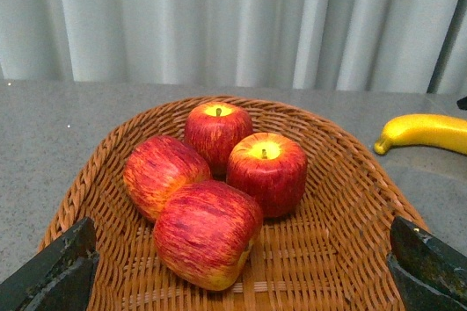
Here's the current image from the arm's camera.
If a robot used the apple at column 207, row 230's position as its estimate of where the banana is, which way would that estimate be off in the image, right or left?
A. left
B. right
A.
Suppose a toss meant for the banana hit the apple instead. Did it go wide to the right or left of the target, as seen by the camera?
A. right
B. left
B.
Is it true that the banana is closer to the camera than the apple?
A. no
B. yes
A.
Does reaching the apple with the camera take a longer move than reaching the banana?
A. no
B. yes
A.
